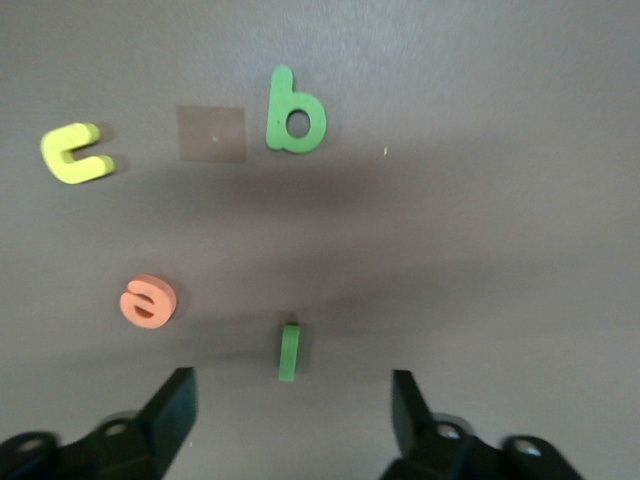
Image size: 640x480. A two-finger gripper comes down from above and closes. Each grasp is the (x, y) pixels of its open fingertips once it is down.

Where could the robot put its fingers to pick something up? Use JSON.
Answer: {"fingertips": [[260, 347], [319, 351]]}

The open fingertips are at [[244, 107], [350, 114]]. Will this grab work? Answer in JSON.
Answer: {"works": true}

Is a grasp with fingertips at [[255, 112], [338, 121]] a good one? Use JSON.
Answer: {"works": true}

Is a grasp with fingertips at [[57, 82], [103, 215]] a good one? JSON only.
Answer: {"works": true}

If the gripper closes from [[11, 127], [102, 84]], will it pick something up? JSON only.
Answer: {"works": false, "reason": "misses"}

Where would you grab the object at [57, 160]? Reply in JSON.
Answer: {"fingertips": [[35, 170], [126, 137]]}

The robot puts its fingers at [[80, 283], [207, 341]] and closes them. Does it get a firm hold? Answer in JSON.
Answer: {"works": true}

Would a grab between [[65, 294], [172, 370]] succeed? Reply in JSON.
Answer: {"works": false, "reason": "misses"}

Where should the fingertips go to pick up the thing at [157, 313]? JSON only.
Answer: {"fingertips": [[111, 269], [186, 330]]}

